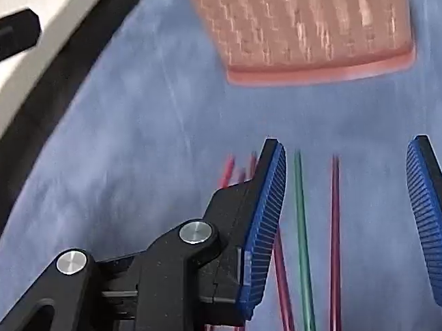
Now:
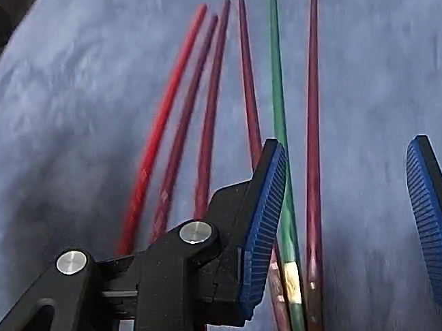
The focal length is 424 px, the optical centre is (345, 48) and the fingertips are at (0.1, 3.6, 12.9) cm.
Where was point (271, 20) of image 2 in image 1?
[296, 182]
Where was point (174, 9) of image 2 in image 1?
[203, 156]
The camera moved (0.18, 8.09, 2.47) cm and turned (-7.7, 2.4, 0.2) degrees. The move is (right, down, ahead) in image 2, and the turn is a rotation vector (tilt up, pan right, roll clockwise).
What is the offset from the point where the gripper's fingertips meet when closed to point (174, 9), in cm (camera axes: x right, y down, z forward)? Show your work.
In image 1: (203, 156)
Lens distortion: too large to triangulate
Estimated depth ≈ 33.1 cm
Right of the camera ≈ -14.1 cm
Down from the camera ≈ -3.2 cm
Offset = (right, down, depth) - fingertips = (-14.1, -3.2, 33.1) - (0.1, 3.6, 12.9) = (-14.2, -6.8, 20.2) cm
Between the fingers? no
